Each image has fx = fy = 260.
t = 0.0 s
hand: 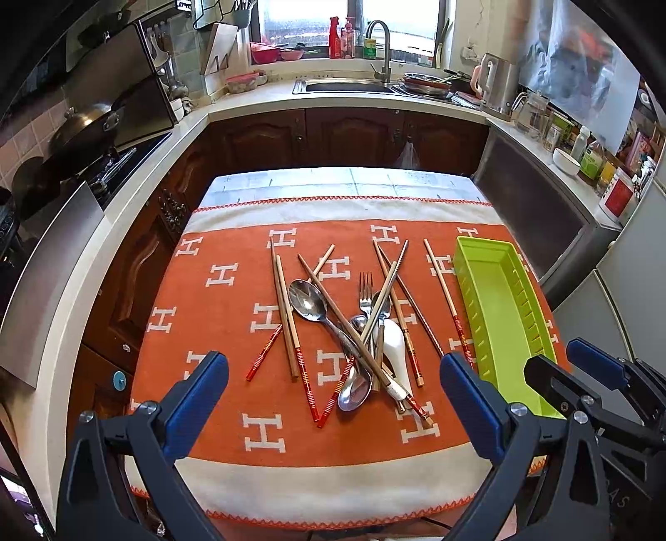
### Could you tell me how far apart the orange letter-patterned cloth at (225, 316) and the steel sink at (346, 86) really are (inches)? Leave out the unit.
43.5

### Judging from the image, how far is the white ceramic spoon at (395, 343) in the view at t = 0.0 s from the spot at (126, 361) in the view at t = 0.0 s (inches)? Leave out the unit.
18.7

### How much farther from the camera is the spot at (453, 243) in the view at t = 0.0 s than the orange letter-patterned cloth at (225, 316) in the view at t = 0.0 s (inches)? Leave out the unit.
3.5

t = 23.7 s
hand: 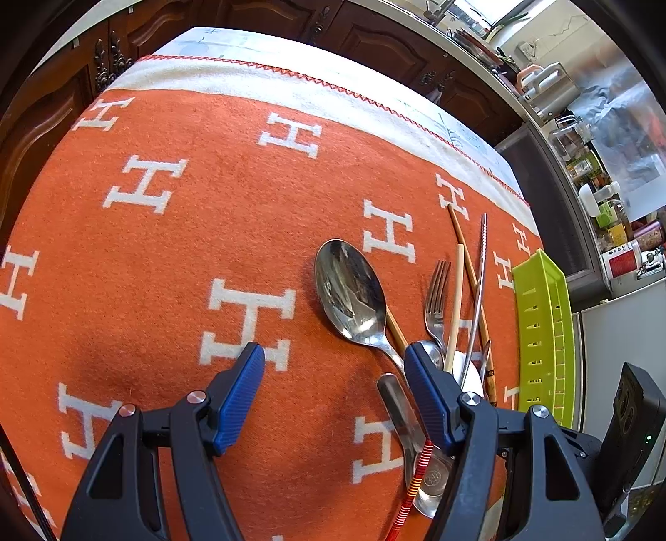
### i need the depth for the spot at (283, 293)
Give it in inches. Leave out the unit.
5.4

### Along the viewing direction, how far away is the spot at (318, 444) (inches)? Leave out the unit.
4.7

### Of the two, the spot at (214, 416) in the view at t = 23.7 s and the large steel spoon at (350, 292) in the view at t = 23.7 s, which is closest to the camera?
spot at (214, 416) in the view at t = 23.7 s

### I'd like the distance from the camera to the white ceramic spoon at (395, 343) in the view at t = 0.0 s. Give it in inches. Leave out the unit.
11.5

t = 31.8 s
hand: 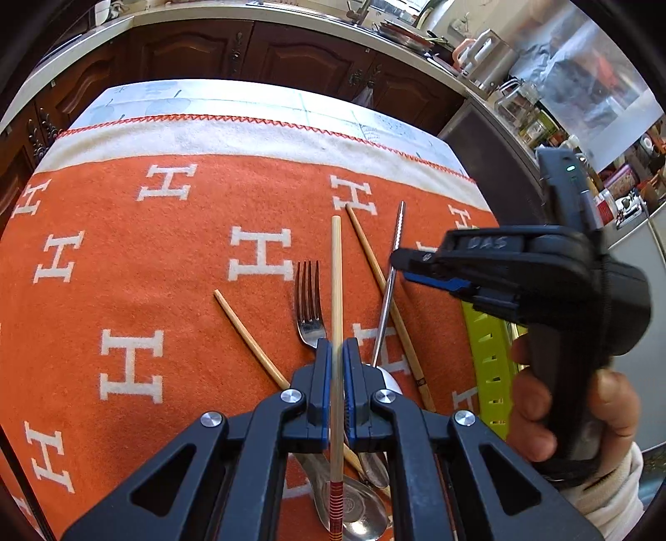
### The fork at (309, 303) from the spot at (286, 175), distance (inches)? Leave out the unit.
4.9

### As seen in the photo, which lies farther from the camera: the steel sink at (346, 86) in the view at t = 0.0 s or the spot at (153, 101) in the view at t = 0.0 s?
steel sink at (346, 86) in the view at t = 0.0 s

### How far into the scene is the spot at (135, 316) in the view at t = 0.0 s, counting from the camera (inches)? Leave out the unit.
15.9

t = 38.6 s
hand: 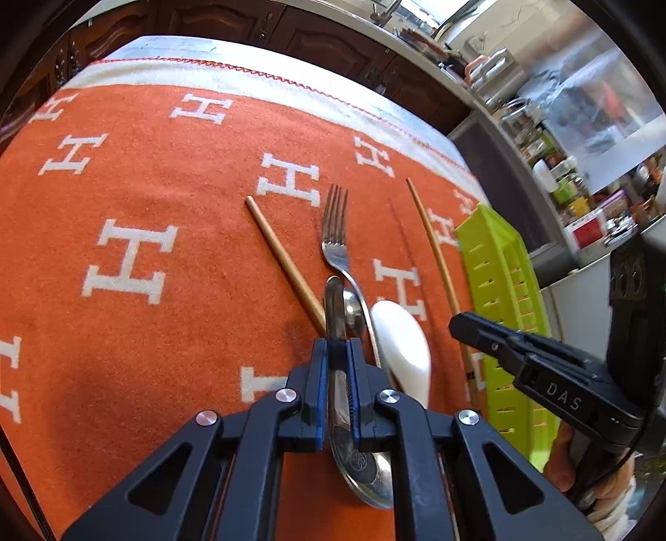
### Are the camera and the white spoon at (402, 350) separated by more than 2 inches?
Yes.

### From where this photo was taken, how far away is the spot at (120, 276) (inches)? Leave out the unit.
3.7

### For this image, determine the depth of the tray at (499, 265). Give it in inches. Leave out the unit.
8.1

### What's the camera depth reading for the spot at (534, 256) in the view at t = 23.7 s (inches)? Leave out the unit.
9.0

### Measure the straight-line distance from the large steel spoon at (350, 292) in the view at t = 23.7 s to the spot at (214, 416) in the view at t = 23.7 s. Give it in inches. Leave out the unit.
3.8

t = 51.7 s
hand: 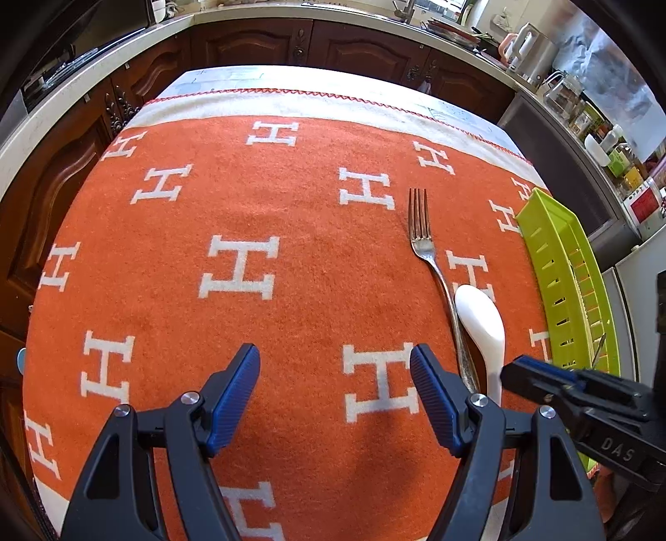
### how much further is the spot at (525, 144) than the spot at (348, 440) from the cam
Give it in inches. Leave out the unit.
18.3

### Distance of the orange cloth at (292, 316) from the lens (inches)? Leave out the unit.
5.8

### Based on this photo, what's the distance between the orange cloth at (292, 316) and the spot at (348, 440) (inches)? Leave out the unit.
3.1

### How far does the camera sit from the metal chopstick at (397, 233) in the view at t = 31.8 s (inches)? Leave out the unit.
9.4

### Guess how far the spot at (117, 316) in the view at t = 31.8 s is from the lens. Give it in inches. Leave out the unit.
4.7

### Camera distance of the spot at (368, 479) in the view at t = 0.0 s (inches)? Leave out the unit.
8.3

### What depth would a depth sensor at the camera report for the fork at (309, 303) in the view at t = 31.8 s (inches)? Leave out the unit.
6.9

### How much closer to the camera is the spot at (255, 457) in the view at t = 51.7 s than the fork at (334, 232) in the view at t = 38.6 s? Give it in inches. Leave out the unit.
2.4

